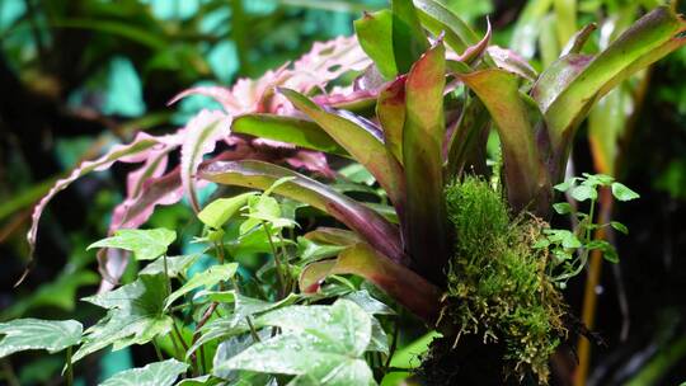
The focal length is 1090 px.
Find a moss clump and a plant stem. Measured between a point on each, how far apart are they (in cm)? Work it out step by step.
Moss clump: at (501, 278), depth ≈ 63.3 cm
Plant stem: at (276, 262), depth ≈ 68.0 cm
Difference in the image plane ≈ 13.3 cm
Depth difference = 68.0 - 63.3 = 4.7 cm
Straight-line distance = sqrt(difference in the image plane^2 + depth difference^2) = sqrt(13.3^2 + 4.7^2) = 14.1 cm
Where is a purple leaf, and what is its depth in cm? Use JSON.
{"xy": [314, 198], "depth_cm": 66.5}
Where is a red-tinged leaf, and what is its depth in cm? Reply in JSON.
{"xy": [426, 164], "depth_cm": 64.1}
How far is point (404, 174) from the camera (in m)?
0.660
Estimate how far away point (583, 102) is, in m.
0.659
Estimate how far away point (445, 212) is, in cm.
65.1
